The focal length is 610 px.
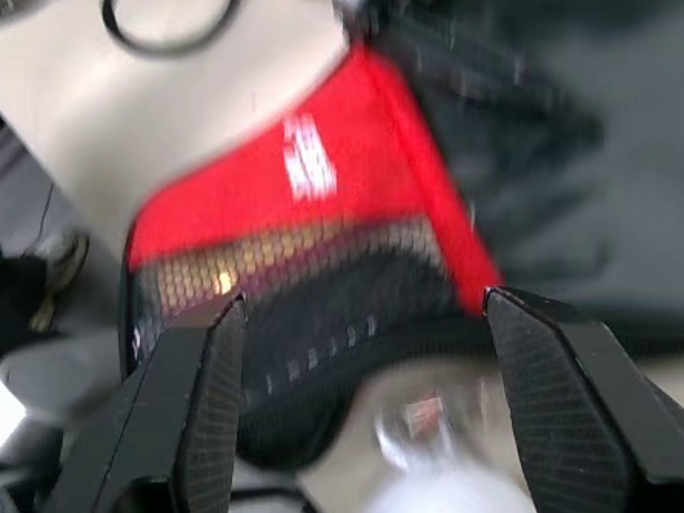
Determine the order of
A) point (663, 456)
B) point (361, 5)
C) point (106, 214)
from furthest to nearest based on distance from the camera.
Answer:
point (106, 214), point (361, 5), point (663, 456)

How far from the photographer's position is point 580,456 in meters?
0.07

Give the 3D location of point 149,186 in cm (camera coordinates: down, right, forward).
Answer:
(-3.4, -9.2, 28.6)

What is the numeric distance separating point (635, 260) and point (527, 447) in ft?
0.42

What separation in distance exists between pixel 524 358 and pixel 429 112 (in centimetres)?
14.8

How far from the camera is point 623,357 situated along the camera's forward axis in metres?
0.08

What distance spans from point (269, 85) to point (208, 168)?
60 mm

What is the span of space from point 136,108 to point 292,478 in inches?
7.84

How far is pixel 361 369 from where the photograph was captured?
0.20m

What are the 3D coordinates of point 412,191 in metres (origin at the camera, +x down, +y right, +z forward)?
(-0.023, 0.024, 0.214)

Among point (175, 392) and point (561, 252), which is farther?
point (561, 252)

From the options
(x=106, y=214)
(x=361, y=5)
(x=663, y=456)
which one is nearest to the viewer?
(x=663, y=456)

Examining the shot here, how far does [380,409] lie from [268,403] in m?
0.04

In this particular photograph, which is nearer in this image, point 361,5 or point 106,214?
point 361,5

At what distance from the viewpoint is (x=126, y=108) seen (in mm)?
307

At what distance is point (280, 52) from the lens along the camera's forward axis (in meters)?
0.28

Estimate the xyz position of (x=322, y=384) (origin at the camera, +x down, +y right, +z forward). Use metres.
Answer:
(0.043, -0.007, 0.202)

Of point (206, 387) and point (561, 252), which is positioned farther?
point (561, 252)

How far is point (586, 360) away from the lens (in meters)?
0.08

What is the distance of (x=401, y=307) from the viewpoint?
0.20m

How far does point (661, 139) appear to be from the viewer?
20.9 cm

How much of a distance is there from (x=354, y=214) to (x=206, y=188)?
65 millimetres

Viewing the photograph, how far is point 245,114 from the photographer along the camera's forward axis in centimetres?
27.9
